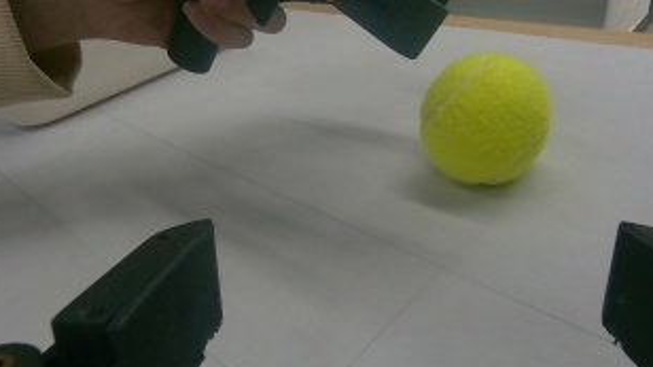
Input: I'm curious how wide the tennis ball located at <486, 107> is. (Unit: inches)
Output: I'd estimate 2.4 inches.
